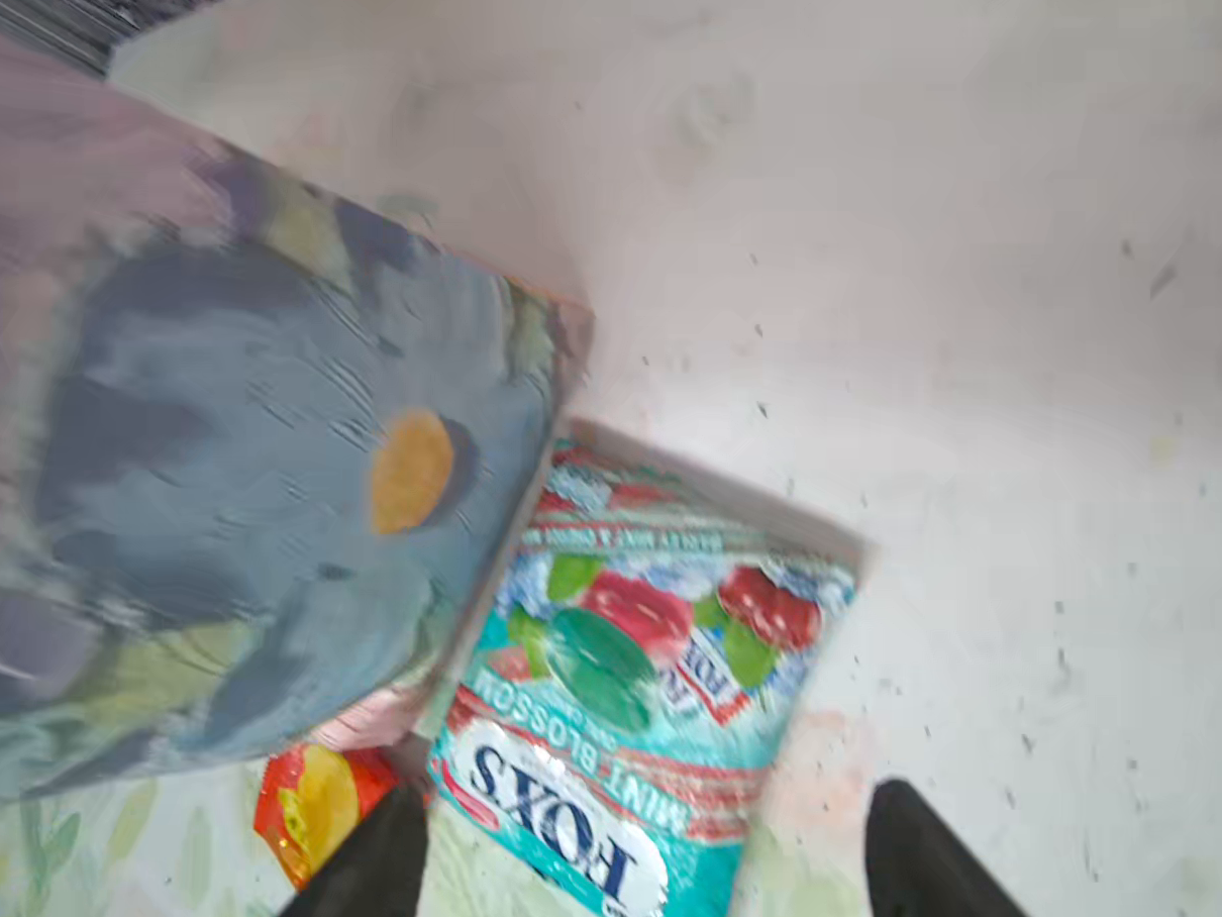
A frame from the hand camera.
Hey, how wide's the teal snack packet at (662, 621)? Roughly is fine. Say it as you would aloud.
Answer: twelve centimetres
